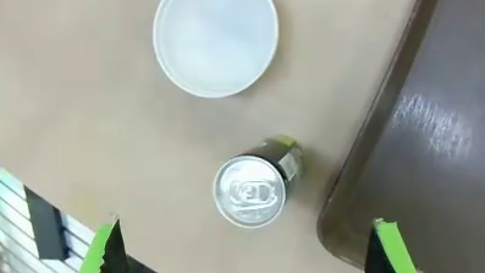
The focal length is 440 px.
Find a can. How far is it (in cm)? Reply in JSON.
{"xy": [254, 184], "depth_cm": 29.9}
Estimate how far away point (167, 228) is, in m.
0.451
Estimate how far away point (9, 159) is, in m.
0.513
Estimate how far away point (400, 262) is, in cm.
11.1
